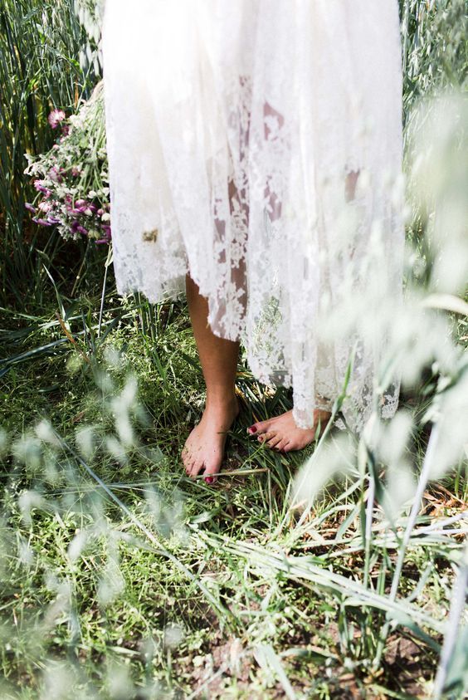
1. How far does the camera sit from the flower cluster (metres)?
About 1.42 m.
